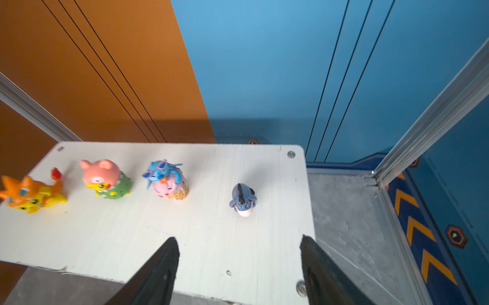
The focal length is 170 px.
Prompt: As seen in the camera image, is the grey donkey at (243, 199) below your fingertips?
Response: no

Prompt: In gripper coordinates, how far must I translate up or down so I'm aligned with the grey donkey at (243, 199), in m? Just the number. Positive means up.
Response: -0.049

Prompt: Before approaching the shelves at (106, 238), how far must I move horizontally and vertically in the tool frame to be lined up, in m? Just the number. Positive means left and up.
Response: 0.183, -0.118

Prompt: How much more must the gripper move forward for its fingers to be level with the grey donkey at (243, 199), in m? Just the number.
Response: 0.091

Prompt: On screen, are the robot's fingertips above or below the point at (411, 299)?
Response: above

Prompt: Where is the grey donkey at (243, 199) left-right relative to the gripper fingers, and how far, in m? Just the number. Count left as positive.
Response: -0.003

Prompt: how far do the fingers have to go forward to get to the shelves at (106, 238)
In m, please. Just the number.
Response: 0.094

